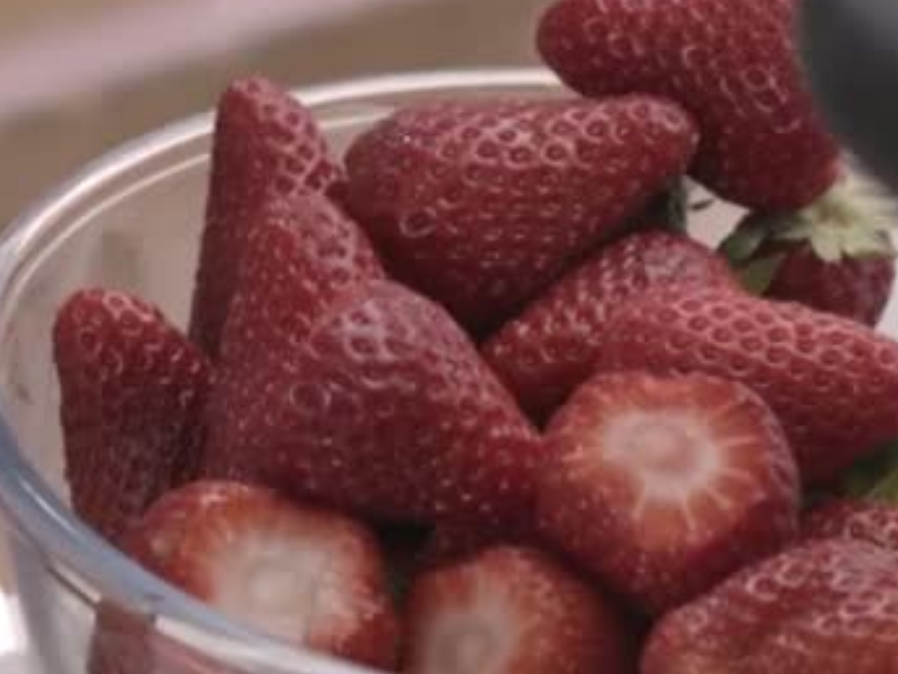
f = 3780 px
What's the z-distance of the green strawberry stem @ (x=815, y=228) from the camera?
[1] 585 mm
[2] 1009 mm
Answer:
1
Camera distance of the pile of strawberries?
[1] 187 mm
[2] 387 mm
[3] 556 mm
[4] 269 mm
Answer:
3
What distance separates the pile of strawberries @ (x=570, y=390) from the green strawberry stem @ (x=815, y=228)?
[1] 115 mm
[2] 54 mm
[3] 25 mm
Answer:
2
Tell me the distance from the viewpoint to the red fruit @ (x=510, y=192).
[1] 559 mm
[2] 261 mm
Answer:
1
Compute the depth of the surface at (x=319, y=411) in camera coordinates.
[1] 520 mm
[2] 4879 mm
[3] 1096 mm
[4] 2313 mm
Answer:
1
